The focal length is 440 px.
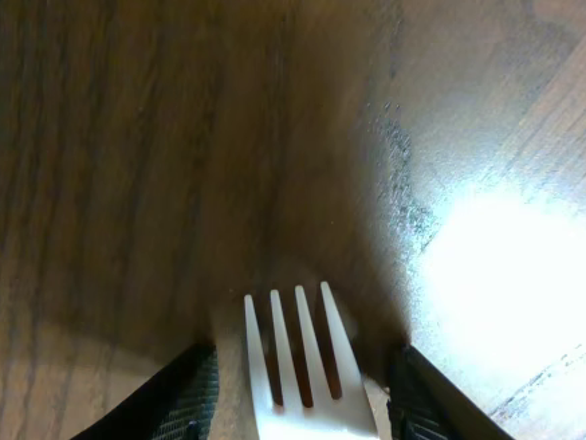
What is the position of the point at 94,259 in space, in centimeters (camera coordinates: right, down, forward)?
(-3.9, 0.8, 8.6)

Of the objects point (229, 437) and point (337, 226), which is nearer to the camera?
point (337, 226)

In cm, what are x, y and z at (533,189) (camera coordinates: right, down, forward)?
(4.3, -0.5, 7.6)

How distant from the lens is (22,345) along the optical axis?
96 millimetres

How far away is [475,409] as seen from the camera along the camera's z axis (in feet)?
0.214

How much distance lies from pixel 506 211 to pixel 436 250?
0.014 meters

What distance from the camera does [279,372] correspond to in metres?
0.094

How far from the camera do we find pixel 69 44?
2.73 inches

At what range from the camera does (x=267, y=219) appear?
3.18 inches

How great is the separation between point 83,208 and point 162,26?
36 millimetres

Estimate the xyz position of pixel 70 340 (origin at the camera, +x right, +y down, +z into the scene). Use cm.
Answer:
(-4.8, 2.6, 9.5)

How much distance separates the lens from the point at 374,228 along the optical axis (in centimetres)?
8.1

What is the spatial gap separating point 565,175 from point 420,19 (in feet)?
0.123

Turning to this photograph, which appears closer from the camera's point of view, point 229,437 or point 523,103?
point 523,103

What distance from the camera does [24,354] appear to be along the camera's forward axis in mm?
97

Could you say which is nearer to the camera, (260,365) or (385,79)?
(385,79)

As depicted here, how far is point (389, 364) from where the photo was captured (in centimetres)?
9.4

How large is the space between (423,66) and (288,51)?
0.84 inches

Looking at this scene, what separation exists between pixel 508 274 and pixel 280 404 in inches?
2.19

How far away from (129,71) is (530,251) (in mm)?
78

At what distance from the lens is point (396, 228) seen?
0.080m
